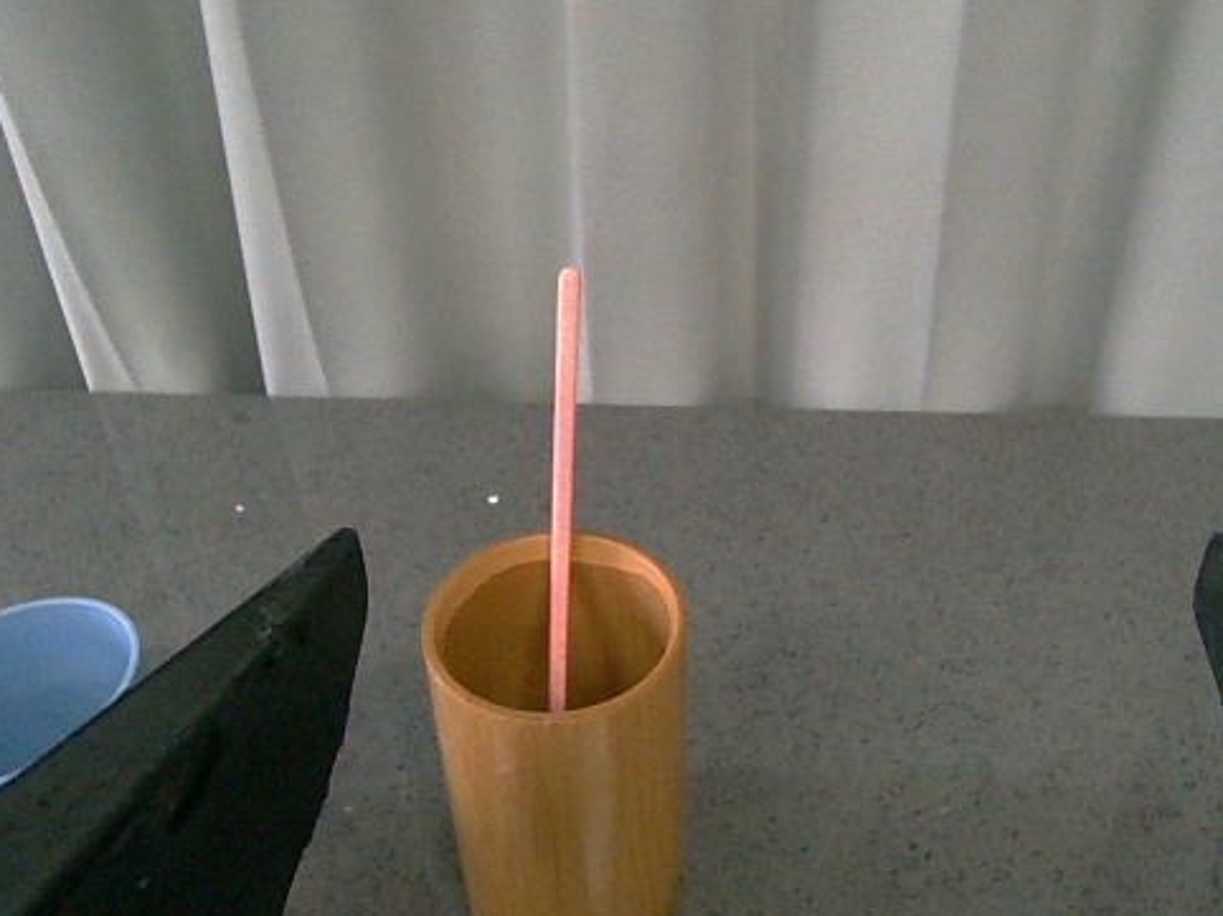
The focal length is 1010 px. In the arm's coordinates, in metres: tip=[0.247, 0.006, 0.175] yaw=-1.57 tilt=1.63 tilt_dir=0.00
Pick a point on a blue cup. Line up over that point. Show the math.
Blue cup: at (21, 676)
Going straight down, the gripper lands: below the picture
Offset right in the picture ≈ -0.246 m
Offset up in the picture ≈ 0.182 m
Picture right, in the arm's axes = (cos(yaw), sin(yaw)) = (cos(-1.57), sin(-1.57)) = (0.001, -1.000)
Picture up, in the arm's axes = (-sin(yaw), cos(yaw)) = (1.000, 0.001)
Move = offset right × picture right + offset up × picture up = -0.246 × (0.001, -1.000) + 0.182 × (1.000, 0.001) = (0.182, 0.246) m
Goal = tip + move = (0.247, 0.006) + (0.182, 0.246) = (0.429, 0.252) m
Distance to move = √(0.182² + 0.246²) = 0.306 m
Lined up to begin with (within 0.02 m)? 0.306 ≥ 0.02, so no
